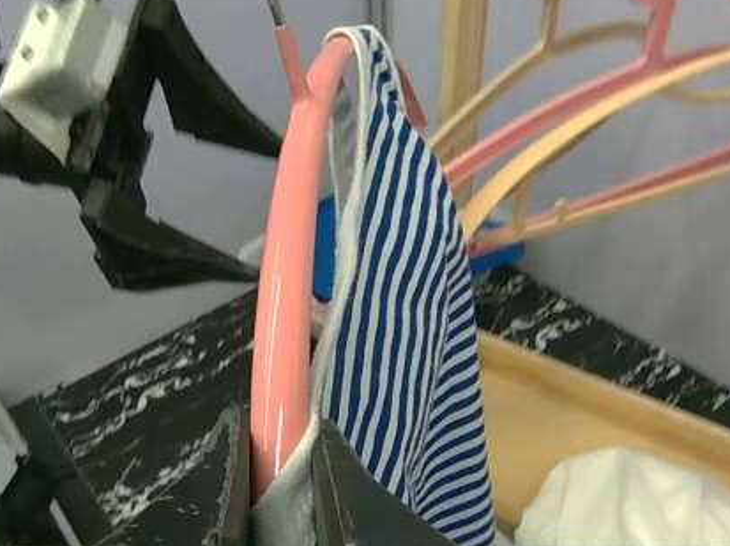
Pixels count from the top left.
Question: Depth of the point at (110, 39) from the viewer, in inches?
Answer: Approx. 11.8 inches

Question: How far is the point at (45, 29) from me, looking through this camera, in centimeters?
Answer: Approx. 27.9 centimeters

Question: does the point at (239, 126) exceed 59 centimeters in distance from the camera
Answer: No

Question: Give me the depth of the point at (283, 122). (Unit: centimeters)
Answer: Approx. 107.9 centimeters

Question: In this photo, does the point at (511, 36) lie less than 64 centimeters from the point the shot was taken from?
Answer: No

